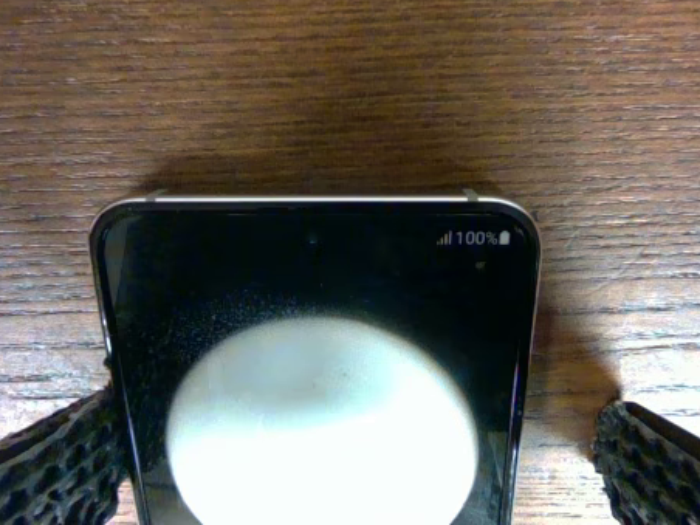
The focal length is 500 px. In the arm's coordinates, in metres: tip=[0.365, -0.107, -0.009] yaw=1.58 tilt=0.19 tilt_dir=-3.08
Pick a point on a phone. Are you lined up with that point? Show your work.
Phone: pixel (318, 318)
Spot straight below the gripper: (370, 425)
Gap right in the image ≈ -0.009 m
Gap up in the image ≈ 0.025 m
Image right, in the arm's axes = (cos(yaw), sin(yaw)) = (cos(1.58), sin(1.58)) = (-0.009, 1.000)
Image up, in the arm's axes = (-sin(yaw), cos(yaw)) = (-1.000, -0.009)
Move = gap right × image right + gap up × image up = -0.009 × (-0.009, 1.000) + 0.025 × (-1.000, -0.009) = (-0.025, -0.009) m
Target = tip + move = (0.365, -0.107) + (-0.025, -0.009) = (0.340, -0.116) m
Length of the move = √((-0.025)² + (-0.009)²) = 0.027 m
Lined up (within 0.02 m)? 0.027 ≥ 0.02, so no
